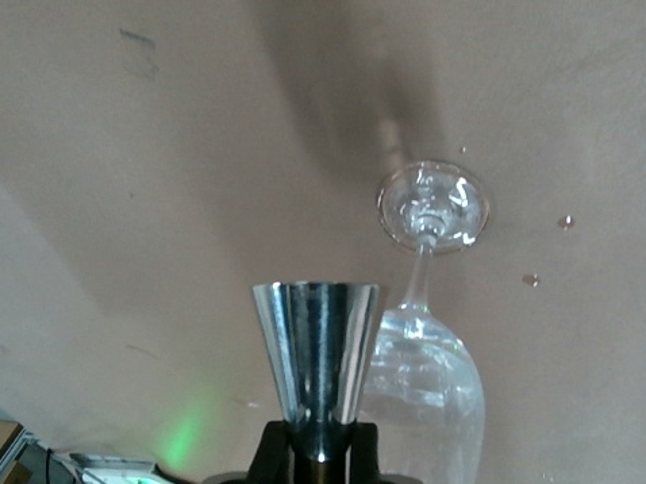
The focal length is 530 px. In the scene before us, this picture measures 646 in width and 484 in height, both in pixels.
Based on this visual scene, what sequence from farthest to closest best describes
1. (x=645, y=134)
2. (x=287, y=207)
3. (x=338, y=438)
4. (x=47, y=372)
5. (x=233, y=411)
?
(x=47, y=372)
(x=233, y=411)
(x=287, y=207)
(x=645, y=134)
(x=338, y=438)

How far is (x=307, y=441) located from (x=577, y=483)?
1.581 feet

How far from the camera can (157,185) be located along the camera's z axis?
37.0 cm

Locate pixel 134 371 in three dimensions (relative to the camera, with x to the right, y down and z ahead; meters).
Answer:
(-0.202, 0.139, 0.565)

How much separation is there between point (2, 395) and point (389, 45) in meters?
0.704

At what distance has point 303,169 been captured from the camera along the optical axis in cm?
32.8

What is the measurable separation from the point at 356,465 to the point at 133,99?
0.270 meters

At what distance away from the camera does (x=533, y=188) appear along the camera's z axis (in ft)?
0.964

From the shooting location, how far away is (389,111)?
0.287m

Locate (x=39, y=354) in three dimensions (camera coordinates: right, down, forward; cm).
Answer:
(-31.5, 12.7, 59.2)

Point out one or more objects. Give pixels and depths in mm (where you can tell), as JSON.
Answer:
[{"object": "jigger", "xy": [316, 346], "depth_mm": 133}, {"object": "glass", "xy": [427, 387]}]

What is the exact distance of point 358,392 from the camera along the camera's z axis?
14.2 cm

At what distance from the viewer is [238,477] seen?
0.411 ft

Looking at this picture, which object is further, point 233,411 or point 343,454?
point 233,411

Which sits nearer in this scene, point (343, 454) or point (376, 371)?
point (343, 454)

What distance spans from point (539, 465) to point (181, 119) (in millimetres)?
453

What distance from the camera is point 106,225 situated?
0.412 meters

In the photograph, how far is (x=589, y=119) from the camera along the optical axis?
259 millimetres
